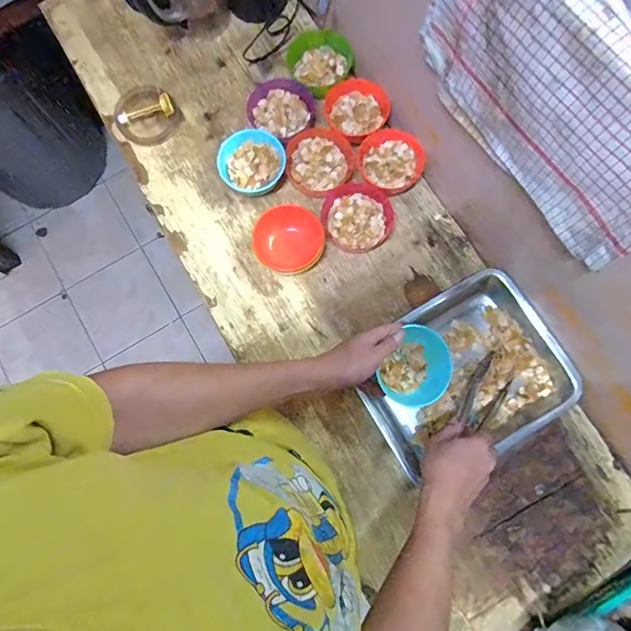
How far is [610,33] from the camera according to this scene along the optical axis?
38.9cm

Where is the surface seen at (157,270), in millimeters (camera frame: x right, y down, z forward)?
(-552, -158, 1523)

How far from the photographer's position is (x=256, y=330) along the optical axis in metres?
0.722

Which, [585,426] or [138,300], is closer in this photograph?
[585,426]

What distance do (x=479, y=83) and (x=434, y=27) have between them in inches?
3.71

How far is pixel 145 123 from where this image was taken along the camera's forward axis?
79.0 centimetres

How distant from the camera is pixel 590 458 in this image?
2.228 ft

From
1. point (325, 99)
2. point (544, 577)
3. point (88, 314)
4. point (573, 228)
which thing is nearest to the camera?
point (573, 228)

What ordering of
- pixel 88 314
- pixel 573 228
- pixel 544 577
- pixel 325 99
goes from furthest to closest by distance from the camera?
pixel 88 314
pixel 325 99
pixel 544 577
pixel 573 228

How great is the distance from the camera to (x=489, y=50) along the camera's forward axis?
1.556ft

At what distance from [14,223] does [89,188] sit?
279 millimetres

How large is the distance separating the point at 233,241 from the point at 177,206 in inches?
4.81

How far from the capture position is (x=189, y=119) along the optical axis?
809mm

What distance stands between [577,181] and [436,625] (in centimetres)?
46.5

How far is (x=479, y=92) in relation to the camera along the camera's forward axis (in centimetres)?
52.1

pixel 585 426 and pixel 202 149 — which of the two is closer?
pixel 585 426

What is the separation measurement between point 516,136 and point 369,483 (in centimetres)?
51.7

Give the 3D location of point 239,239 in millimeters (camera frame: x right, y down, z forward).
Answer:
(-130, -130, 750)

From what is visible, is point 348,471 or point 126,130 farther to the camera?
point 126,130

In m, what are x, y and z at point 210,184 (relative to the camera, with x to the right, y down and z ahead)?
(-0.187, -0.234, 0.778)

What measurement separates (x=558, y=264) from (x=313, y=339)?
14.63 inches

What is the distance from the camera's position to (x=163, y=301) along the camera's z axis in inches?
60.13

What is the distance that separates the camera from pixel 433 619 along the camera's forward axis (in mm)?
407
